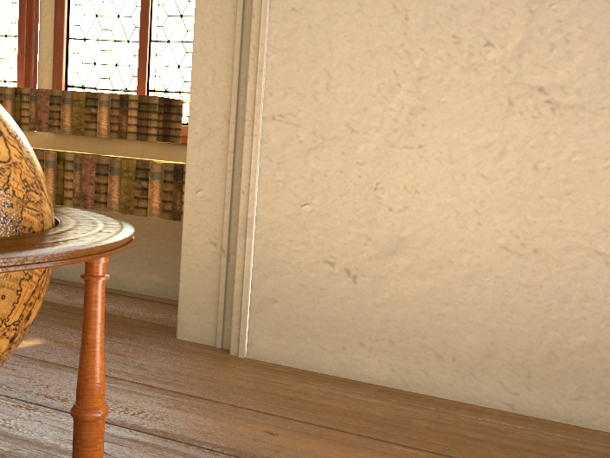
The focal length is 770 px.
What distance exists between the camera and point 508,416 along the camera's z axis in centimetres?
365

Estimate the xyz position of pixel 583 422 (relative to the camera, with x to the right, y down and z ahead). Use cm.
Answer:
(132, 92, 357)

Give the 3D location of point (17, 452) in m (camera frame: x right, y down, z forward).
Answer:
(-1.07, 0.83, 2.87)

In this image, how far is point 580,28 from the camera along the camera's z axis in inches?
136

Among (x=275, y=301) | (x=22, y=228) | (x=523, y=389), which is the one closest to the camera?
(x=22, y=228)

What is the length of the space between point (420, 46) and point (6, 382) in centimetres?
255

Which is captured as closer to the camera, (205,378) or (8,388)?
(8,388)

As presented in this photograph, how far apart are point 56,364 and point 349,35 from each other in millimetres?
2254

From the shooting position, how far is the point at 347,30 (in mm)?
3937

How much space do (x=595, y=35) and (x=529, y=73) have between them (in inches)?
12.7

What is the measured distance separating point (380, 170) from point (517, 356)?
1.15 meters

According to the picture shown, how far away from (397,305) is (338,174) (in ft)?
2.44

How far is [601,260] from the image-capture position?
3488mm

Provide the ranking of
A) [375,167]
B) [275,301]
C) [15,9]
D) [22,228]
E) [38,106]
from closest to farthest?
1. [22,228]
2. [375,167]
3. [275,301]
4. [38,106]
5. [15,9]

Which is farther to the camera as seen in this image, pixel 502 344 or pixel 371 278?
pixel 371 278

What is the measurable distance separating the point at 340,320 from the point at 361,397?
47 centimetres

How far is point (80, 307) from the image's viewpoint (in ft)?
17.2

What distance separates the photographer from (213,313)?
177 inches

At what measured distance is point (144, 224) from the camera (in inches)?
227

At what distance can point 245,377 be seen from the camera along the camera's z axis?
156 inches

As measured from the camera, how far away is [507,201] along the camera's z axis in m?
3.65

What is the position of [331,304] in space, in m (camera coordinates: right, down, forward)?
(0.14, 0.40, 4.08)

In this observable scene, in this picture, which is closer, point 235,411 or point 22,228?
point 22,228
